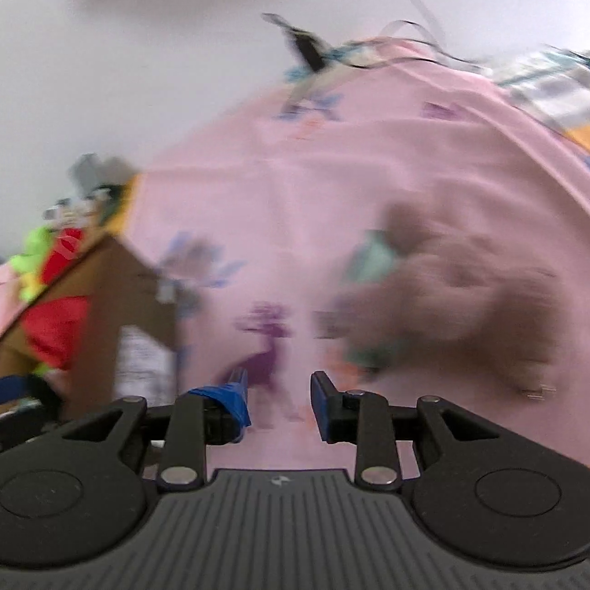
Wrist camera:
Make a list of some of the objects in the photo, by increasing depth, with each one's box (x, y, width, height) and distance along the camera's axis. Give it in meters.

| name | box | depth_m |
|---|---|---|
| brown plush toy | [344, 203, 222, 195] | 0.159 |
| red plush toy | [21, 296, 68, 74] | 0.301 |
| black cable | [262, 13, 216, 60] | 0.415 |
| red plush toy | [40, 228, 44, 57] | 0.629 |
| green plush toy | [9, 226, 46, 77] | 0.650 |

